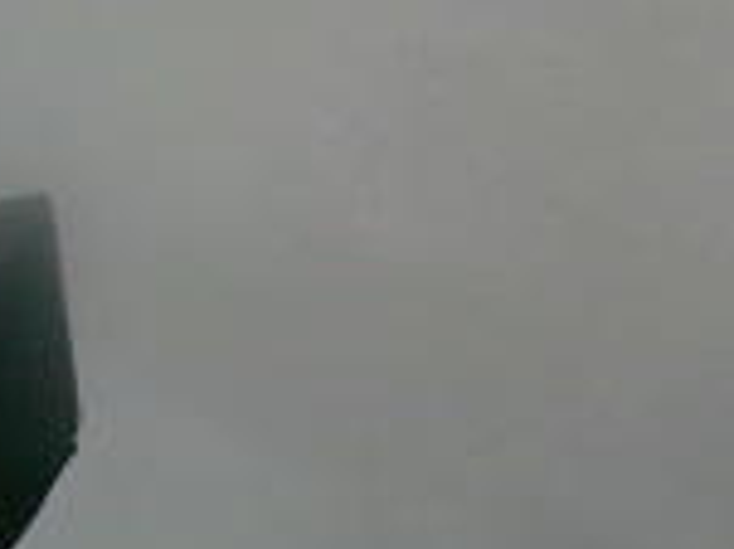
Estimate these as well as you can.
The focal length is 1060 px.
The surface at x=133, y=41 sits 229 millimeters from the camera.
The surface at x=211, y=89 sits 219 millimeters from the camera.
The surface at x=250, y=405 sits 189 millimeters from the camera.
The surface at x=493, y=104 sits 205 millimeters from the camera.
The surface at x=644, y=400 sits 175 millimeters from the camera.
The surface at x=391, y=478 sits 179 millimeters from the camera.
